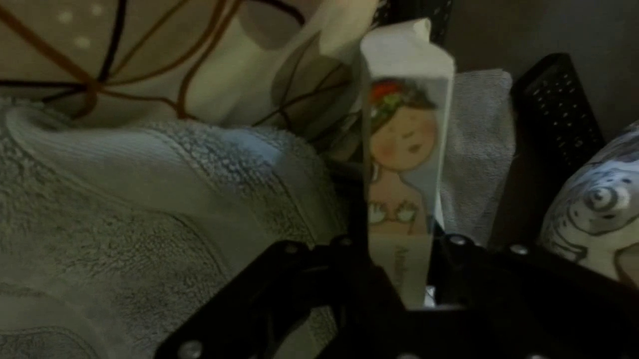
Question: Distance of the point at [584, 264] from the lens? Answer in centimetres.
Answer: 21.9 centimetres

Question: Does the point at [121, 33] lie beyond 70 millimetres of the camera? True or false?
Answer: true

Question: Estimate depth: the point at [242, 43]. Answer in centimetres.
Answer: 12.9 centimetres

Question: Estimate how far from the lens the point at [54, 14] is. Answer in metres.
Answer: 0.088 metres

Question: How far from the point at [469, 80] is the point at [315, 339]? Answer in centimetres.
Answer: 26.4 centimetres

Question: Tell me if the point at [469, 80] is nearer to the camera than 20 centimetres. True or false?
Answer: false

